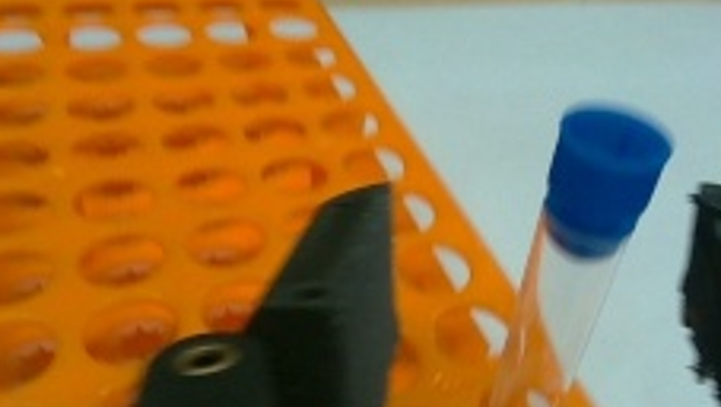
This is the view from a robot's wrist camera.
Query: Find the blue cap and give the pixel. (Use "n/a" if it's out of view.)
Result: (x=592, y=252)
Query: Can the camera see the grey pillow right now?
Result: No
